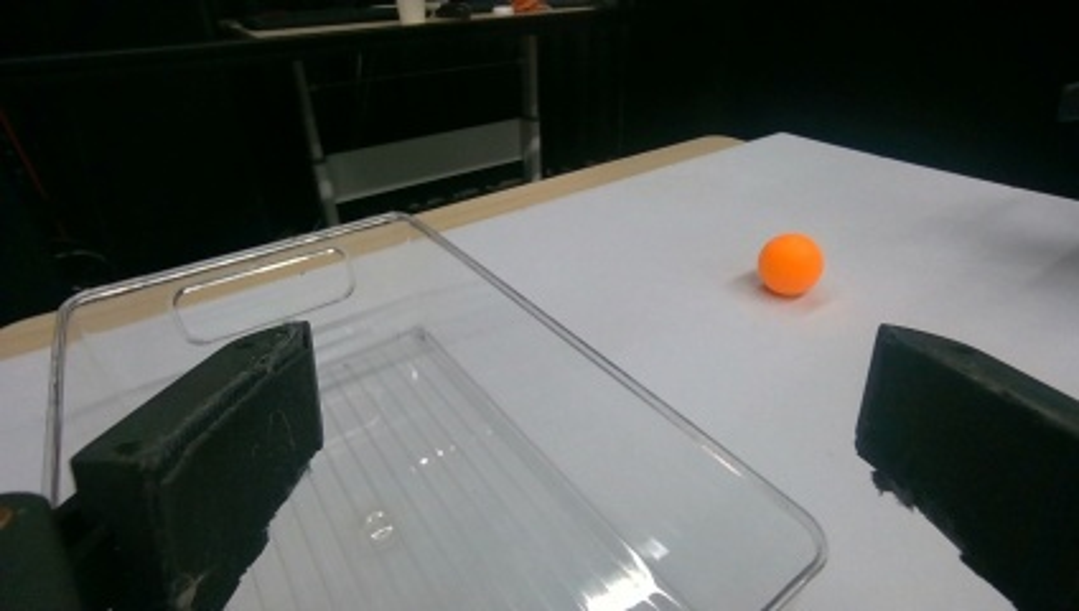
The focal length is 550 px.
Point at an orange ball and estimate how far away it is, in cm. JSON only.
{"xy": [792, 258], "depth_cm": 35.2}
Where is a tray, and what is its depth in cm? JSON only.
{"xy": [515, 487], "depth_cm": 24.5}
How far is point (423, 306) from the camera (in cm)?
36.1
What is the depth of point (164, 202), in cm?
126.2
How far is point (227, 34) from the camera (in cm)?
128.9
